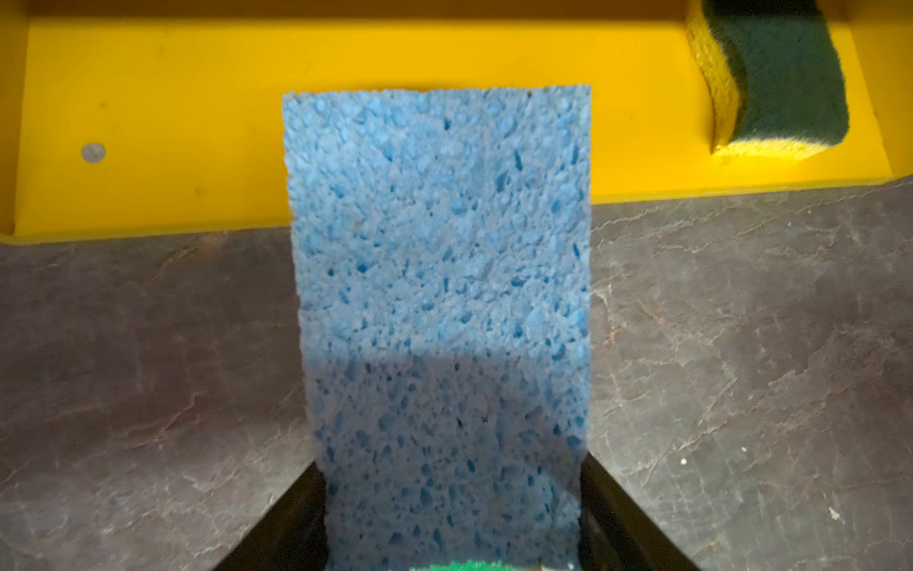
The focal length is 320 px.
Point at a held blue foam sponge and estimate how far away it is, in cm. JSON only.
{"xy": [439, 296], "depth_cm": 7.9}
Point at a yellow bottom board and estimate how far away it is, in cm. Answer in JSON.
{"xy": [198, 123], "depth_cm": 16.1}
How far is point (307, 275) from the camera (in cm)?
7.8
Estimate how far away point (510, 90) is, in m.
0.078
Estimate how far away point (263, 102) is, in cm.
16.6
